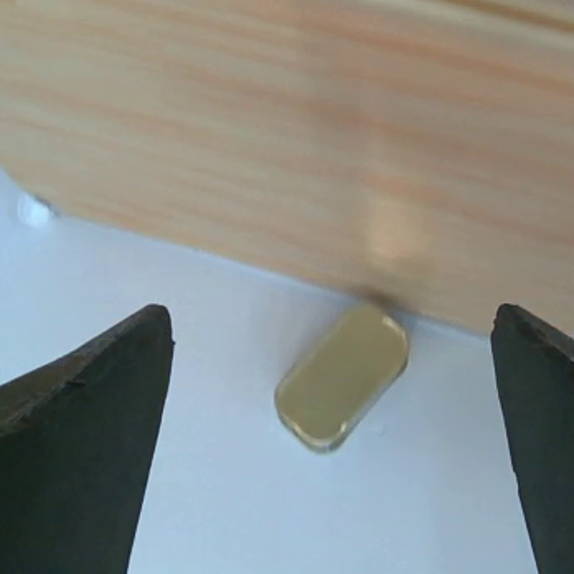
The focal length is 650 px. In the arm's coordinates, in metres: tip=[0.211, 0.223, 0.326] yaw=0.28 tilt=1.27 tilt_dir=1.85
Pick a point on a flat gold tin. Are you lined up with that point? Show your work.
Flat gold tin: at (342, 378)
Spot straight below the gripper: (337, 431)
Gap right in the image ≈ 0.003 m
Gap up in the image ≈ 0.033 m
Image right, in the arm's axes = (cos(yaw), sin(yaw)) = (cos(0.28), sin(0.28)) = (0.961, 0.276)
Image up, in the arm's axes = (-sin(yaw), cos(yaw)) = (-0.276, 0.961)
Move = gap right × image right + gap up × image up = 0.003 × (0.961, 0.276) + 0.033 × (-0.276, 0.961) = (-0.006, 0.033) m
Target = tip + move = (0.211, 0.223) + (-0.006, 0.033) = (0.205, 0.256) m
Distance to move = √((-0.006)² + 0.033²) = 0.034 m
Lined up (within 0.02 m)? 0.034 ≥ 0.02, so no
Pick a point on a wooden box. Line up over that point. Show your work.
Wooden box: at (301, 98)
Spot straight below the gripper: (337, 431)
Gap right in the image ≈ -0.013 m
Gap up in the image ≈ 0.114 m
Image right, in the arm's axes = (cos(yaw), sin(yaw)) = (cos(0.28), sin(0.28)) = (0.961, 0.276)
Image up, in the arm's axes = (-sin(yaw), cos(yaw)) = (-0.276, 0.961)
Move = gap right × image right + gap up × image up = -0.013 × (0.961, 0.276) + 0.114 × (-0.276, 0.961) = (-0.044, 0.106) m
Target = tip + move = (0.211, 0.223) + (-0.044, 0.106) = (0.167, 0.329) m
Distance to move = √((-0.044)² + 0.106²) = 0.115 m
Already lined up (within 0.02 m)? 0.115 ≥ 0.02, so no
